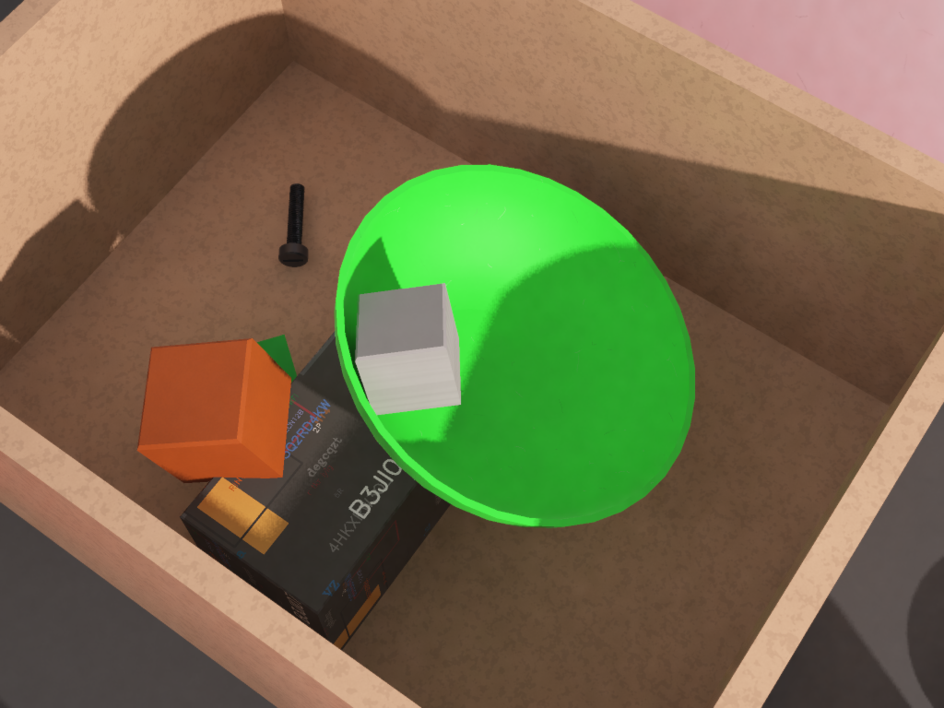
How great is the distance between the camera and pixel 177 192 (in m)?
0.722

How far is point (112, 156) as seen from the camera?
66.0 cm

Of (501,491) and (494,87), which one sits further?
(494,87)

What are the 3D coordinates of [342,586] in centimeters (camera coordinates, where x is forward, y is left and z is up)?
(55.2, 5.3, -9.6)

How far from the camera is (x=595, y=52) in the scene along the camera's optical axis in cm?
58.5

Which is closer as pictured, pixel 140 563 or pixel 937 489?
pixel 140 563

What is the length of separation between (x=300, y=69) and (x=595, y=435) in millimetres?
306

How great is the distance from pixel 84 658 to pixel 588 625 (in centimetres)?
23.1

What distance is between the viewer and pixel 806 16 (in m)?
1.178

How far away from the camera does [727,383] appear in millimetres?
669

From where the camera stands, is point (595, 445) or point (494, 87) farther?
point (494, 87)

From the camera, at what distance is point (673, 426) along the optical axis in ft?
1.837

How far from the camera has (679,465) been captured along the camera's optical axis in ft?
2.133

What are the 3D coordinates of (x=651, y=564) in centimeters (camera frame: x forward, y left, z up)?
(62.8, -8.4, -9.8)

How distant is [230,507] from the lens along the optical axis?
562 mm

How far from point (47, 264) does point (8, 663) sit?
0.628 ft

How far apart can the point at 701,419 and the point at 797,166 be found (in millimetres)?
150
